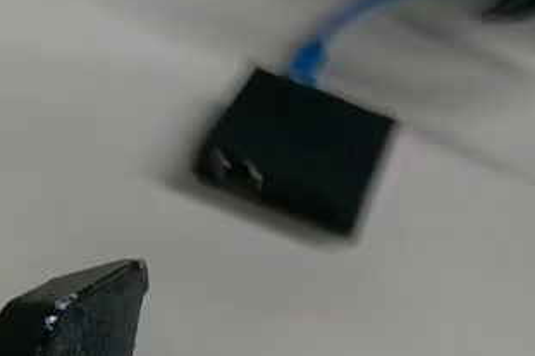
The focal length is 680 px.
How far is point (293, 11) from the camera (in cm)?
27.2
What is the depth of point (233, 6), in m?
0.267
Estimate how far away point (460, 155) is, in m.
0.245
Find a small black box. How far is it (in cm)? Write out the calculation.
Location: (291, 148)
Endpoints: (219, 119), (370, 177)
Span in pixels = √((370 − 219)² + (177 − 119)²) = 162 px
Actual span ≈ 5.0 cm
Distance from the camera = focal length × actual span ÷ span in pixels = 680 × 5.0 ÷ 162 = 21.0 cm
